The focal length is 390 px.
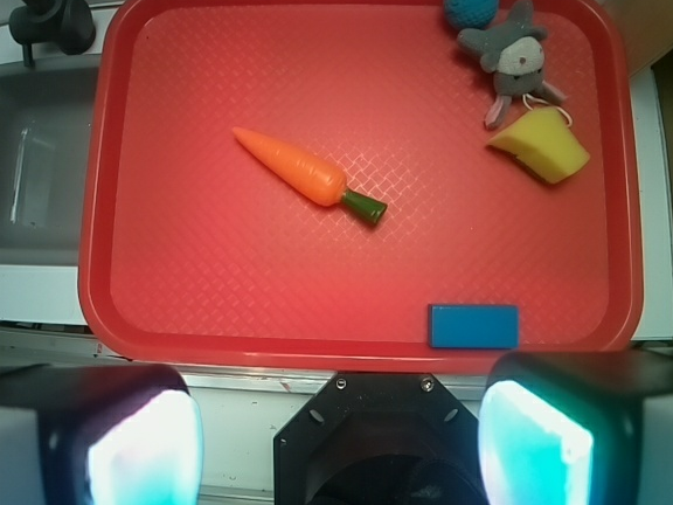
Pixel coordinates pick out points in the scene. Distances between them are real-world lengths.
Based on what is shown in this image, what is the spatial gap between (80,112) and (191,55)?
11.2 cm

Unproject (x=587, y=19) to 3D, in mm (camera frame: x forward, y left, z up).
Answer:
(300, -209, 193)

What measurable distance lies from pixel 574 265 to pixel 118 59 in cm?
39.5

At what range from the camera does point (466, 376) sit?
11.29 inches

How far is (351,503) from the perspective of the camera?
202mm

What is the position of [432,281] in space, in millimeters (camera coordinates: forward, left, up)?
(291, -72, -22)

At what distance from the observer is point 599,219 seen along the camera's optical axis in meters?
0.298

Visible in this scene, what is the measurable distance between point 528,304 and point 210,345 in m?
0.239

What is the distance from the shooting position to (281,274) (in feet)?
0.949

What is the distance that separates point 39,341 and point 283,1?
34.4 cm

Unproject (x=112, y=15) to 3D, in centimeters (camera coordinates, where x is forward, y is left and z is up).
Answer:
(31.6, 19.8, 20.9)

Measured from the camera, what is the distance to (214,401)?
28.8 centimetres

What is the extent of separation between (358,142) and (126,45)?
0.206 metres

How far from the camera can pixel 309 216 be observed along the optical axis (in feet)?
0.961

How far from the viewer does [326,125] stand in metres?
0.299

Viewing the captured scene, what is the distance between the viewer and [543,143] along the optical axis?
0.902 ft

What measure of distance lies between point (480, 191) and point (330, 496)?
0.232 m

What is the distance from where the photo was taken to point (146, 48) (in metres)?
0.301
